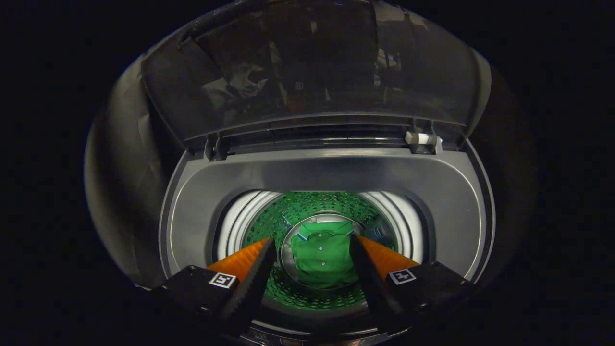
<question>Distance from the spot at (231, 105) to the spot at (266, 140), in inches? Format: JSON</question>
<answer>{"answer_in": 2.6}</answer>
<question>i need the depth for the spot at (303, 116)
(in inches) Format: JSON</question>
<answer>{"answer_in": 5.7}</answer>
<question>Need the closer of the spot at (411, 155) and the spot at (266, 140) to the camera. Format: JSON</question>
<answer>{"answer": "spot at (411, 155)"}</answer>
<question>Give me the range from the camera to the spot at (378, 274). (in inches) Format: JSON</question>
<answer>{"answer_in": 2.9}</answer>
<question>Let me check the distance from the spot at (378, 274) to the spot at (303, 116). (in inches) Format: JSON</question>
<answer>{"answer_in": 6.6}</answer>
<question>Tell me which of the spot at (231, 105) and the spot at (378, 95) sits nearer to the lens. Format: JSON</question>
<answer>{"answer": "spot at (378, 95)"}</answer>
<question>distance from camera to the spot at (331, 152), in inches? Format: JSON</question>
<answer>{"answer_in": 5.7}</answer>
